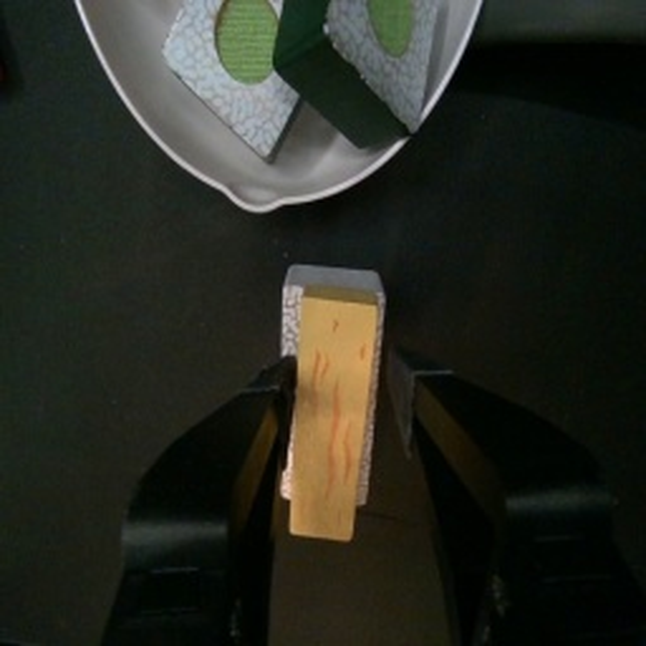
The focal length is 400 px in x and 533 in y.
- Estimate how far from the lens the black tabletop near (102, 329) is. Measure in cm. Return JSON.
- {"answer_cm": 17.1}
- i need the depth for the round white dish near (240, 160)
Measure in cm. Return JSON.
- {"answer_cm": 13.0}
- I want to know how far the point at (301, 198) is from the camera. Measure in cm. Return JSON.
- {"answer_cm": 12.0}
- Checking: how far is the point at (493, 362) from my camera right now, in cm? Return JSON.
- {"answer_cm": 16.4}
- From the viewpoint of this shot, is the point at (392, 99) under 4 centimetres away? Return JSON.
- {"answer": false}
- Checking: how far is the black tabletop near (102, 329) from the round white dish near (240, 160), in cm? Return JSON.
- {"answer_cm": 9.1}
